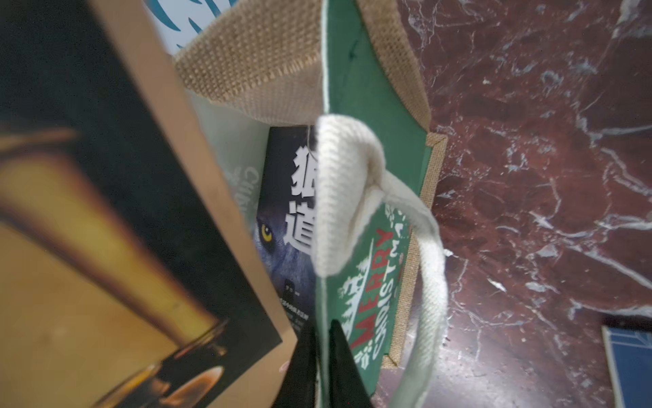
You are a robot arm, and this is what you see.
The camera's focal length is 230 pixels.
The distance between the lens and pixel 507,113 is 223 mm.
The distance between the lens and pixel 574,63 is 199 mm.
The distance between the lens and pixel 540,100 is 210 mm.
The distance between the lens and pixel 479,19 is 237 mm.
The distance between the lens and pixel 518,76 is 219 mm.
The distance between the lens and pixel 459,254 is 241 mm.
